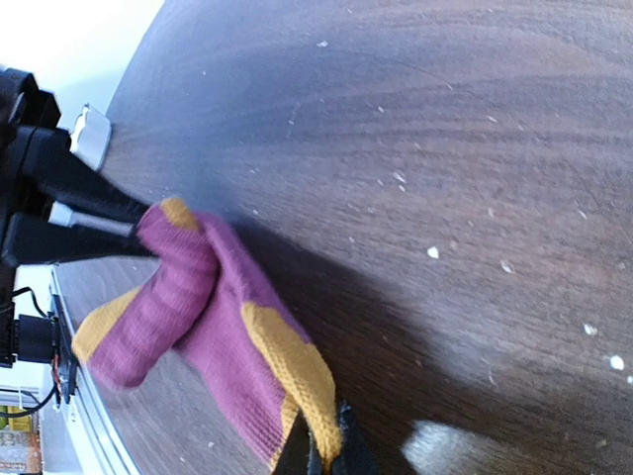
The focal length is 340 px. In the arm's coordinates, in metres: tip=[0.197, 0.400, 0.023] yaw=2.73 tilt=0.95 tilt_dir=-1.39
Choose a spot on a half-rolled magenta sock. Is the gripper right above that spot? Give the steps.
Half-rolled magenta sock: pixel (208, 306)
Going straight down, the gripper lands at: (343, 410)
Offset right in the image: about -0.060 m
Offset up in the image: about 0.037 m
Image right, in the arm's axes = (cos(yaw), sin(yaw)) = (cos(2.73), sin(2.73)) = (-0.916, 0.400)
Image up, in the arm's axes = (-sin(yaw), cos(yaw)) = (-0.400, -0.916)
Move = offset right * image right + offset up * image up = -0.060 * (-0.916, 0.400) + 0.037 * (-0.400, -0.916) = (0.040, -0.058) m
New position = tip + move = (0.197, 0.400) + (0.040, -0.058) = (0.237, 0.342) m
Distance to move = sqrt(0.040^2 + (-0.058)^2) = 0.070 m
Lined up (within 0.02 m)? 0.070 >= 0.02, so no
